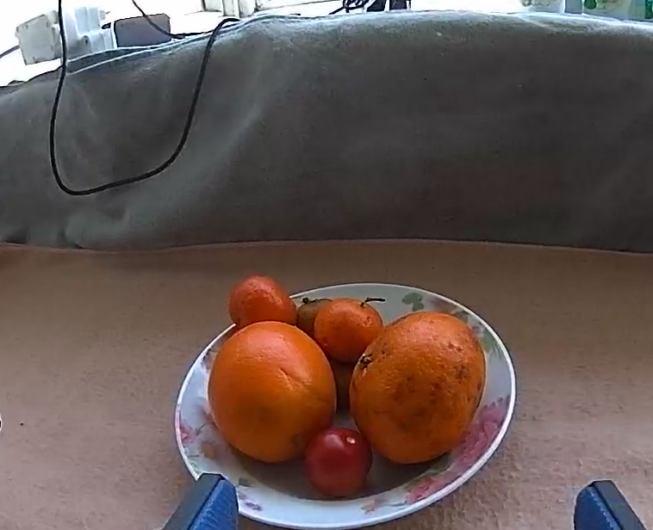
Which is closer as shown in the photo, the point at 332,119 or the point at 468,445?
the point at 468,445

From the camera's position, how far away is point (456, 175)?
0.376 meters

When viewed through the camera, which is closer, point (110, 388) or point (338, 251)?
point (110, 388)

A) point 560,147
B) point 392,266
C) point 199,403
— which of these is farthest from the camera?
point 392,266

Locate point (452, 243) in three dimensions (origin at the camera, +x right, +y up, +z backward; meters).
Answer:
(0.098, 0.018, -0.410)

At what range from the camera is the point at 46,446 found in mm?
305

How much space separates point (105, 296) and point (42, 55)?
26.8 centimetres

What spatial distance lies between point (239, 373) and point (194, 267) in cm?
23.5

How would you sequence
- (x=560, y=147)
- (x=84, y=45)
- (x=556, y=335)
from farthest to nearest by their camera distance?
(x=84, y=45) > (x=560, y=147) > (x=556, y=335)

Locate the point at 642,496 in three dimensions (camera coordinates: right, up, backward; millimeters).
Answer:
(150, -108, -203)

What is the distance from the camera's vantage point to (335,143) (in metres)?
0.381

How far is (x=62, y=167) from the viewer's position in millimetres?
476

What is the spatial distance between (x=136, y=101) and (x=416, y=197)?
24.6 centimetres

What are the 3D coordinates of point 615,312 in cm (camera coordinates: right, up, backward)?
(19.5, -2.8, -32.1)

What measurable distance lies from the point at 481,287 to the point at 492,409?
0.447 ft

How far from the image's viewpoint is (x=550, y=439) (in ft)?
0.811

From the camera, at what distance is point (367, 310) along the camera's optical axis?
0.285 meters

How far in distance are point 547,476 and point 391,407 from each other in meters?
0.090

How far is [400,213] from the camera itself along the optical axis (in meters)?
0.405

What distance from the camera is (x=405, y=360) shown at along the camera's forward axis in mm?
220

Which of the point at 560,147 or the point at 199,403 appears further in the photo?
the point at 560,147

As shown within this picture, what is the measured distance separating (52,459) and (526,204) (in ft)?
1.233

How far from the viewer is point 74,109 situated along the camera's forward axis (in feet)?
1.416
